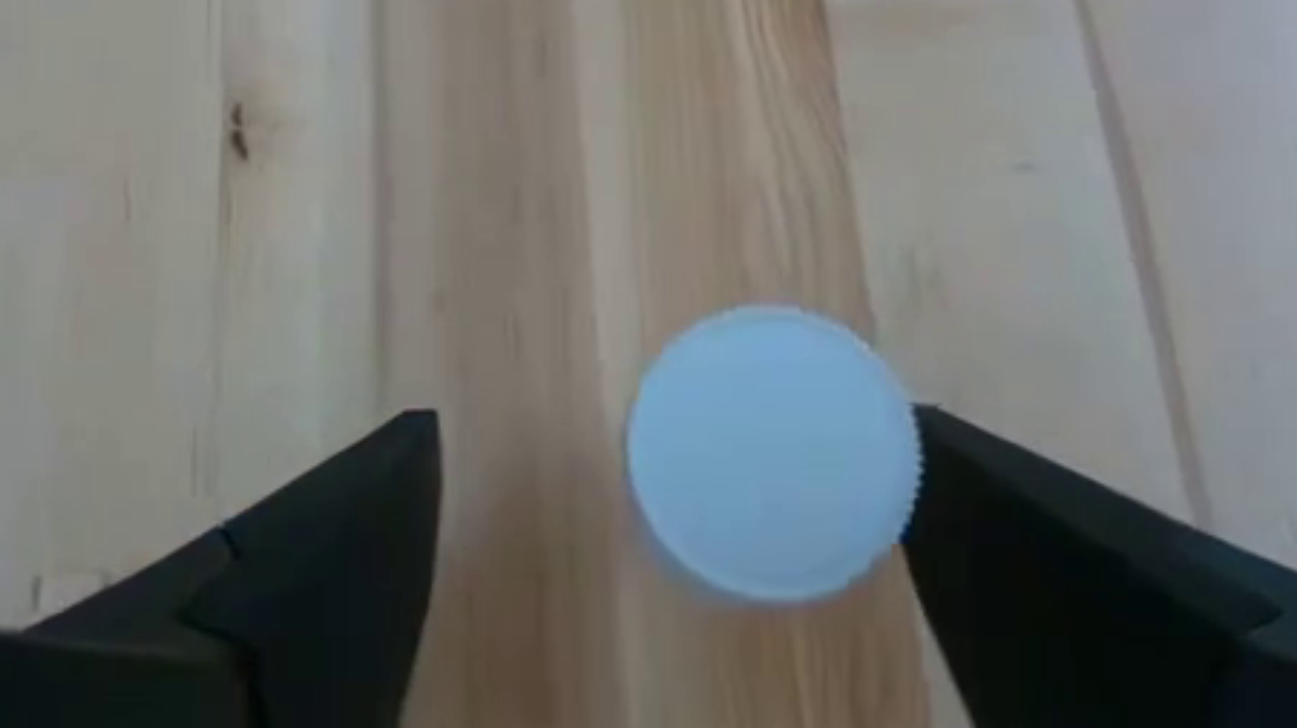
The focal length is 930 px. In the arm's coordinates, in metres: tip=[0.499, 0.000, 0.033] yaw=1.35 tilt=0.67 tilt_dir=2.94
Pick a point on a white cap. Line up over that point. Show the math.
White cap: at (772, 453)
Going straight down, the gripper lands at: (665, 450)
Offset right in the image ≈ 0.007 m
Offset up in the image ≈ -0.005 m
Image right, in the arm's axes = (cos(yaw), sin(yaw)) = (cos(1.35), sin(1.35)) = (0.219, 0.976)
Image up, in the arm's axes = (-sin(yaw), cos(yaw)) = (-0.976, 0.219)
Move = offset right × image right + offset up × image up = 0.007 × (0.219, 0.976) + (-0.005) × (-0.976, 0.219) = (0.006, 0.006) m
Goal = tip + move = (0.499, 0.000) + (0.006, 0.006) = (0.505, 0.006) m
Length of the move = √(0.006² + 0.006²) = 0.008 m
Lined up before the move (within 0.02 m)? 0.008 < 0.02, so yes
